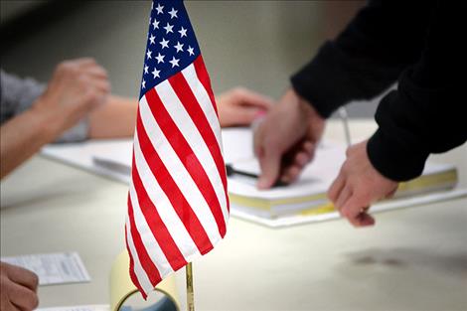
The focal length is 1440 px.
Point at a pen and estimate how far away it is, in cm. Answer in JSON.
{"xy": [248, 174], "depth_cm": 178.2}
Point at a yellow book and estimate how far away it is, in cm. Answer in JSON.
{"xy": [318, 186], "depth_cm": 172.9}
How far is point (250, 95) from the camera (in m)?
2.23
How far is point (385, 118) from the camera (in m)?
1.46
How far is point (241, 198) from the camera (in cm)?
170.1
